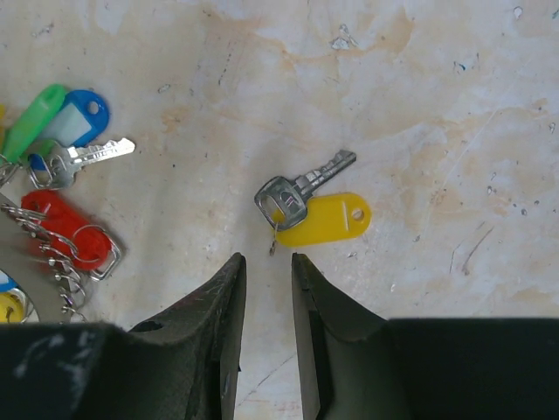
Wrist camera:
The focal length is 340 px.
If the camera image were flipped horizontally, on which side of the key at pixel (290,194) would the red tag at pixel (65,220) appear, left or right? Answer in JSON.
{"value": "right"}
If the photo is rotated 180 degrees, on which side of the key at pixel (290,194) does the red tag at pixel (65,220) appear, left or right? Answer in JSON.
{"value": "right"}
